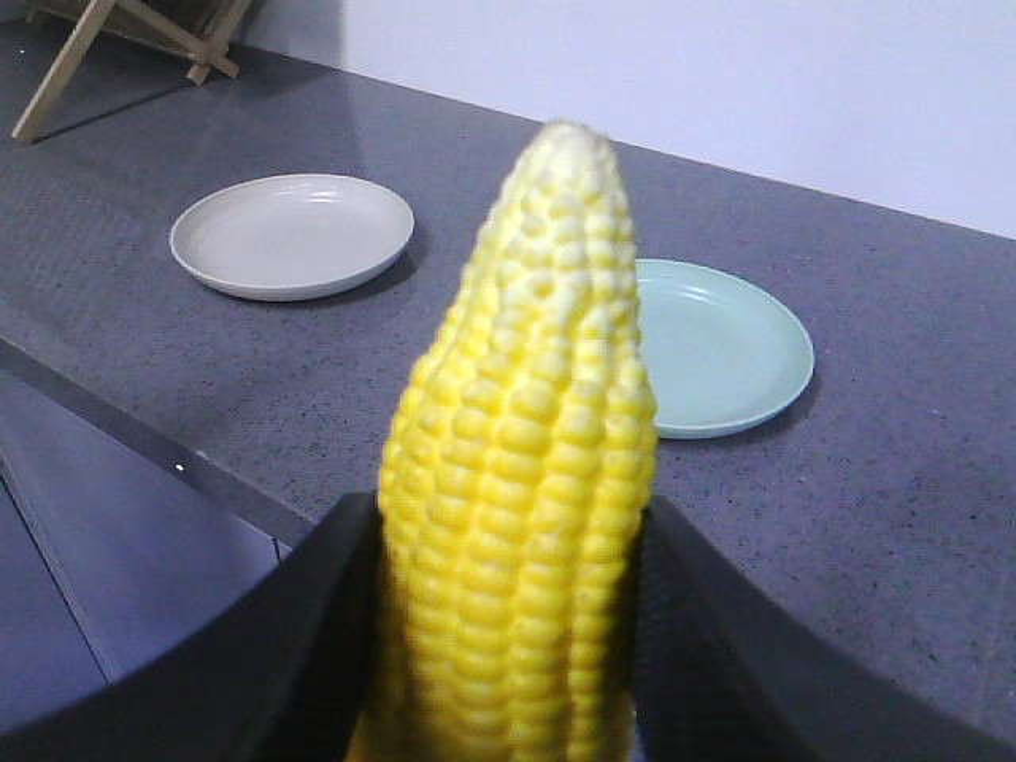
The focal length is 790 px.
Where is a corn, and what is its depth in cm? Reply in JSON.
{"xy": [519, 451], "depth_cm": 10.0}
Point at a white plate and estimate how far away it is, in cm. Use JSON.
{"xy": [288, 237], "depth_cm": 72.1}
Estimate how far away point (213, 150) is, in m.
0.87
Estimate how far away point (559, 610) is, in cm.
10.0
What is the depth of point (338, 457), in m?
0.51
